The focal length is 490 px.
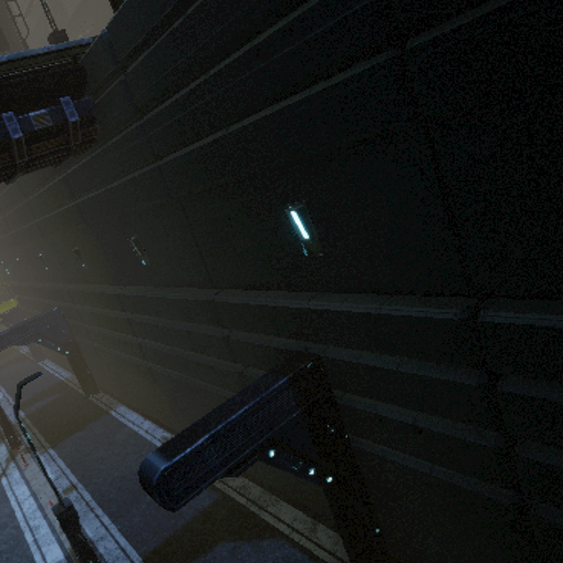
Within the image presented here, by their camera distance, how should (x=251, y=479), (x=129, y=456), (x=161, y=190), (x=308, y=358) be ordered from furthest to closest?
1. (x=129, y=456)
2. (x=251, y=479)
3. (x=161, y=190)
4. (x=308, y=358)

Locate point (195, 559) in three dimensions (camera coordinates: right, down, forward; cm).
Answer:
(-215, 680, 1184)

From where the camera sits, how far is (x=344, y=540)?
962cm

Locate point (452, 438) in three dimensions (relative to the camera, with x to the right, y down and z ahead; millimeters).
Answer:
(2363, 2231, 7438)

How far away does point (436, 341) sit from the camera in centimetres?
685

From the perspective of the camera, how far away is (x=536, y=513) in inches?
274

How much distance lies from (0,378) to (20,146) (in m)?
28.4

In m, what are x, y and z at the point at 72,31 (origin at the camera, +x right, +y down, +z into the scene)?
(-18.95, -22.72, 41.92)

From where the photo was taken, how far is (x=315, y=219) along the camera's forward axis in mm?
7748

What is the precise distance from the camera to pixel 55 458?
18.8m

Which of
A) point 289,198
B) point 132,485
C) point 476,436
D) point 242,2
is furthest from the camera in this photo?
point 132,485

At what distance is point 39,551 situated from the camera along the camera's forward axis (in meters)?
13.7

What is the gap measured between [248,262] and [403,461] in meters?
4.39

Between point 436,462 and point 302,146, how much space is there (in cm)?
516

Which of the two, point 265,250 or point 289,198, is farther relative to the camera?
point 265,250

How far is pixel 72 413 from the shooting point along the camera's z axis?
885 inches

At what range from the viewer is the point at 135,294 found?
1436 cm

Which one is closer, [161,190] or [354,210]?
[354,210]

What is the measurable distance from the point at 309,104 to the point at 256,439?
5.13m

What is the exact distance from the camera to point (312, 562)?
10916mm

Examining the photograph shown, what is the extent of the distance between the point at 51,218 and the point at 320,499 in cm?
1345

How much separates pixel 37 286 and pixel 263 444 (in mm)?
21329
